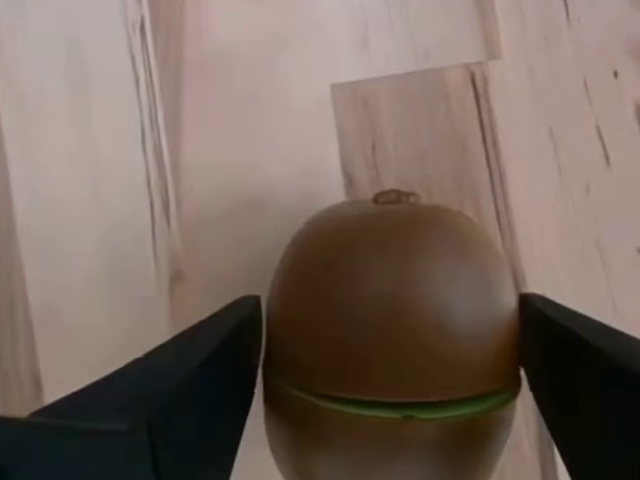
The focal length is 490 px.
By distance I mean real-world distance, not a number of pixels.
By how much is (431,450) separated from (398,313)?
25 mm

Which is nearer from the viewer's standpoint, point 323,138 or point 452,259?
point 452,259

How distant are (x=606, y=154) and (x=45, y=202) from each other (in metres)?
0.148

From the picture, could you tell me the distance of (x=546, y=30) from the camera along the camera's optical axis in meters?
0.118

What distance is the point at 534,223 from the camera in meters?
0.120

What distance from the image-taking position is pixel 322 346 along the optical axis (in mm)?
87

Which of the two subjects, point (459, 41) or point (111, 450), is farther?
point (459, 41)

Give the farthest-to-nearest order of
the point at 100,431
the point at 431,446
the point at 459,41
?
the point at 459,41, the point at 431,446, the point at 100,431

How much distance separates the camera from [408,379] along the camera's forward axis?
0.084 metres

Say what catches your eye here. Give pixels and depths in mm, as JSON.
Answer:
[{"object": "brown kiwi", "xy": [394, 260], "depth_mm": 87}]

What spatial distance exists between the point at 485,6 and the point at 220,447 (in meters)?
0.117

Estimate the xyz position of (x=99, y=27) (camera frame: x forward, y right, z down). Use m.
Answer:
(0.131, -0.058, -0.056)

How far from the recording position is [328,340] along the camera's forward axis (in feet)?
0.285

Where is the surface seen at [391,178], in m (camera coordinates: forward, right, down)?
(0.124, 0.018, -0.016)

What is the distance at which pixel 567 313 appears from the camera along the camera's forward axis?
9.1 centimetres

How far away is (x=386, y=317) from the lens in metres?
0.085

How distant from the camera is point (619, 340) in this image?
7.7cm

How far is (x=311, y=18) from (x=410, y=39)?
0.026 metres
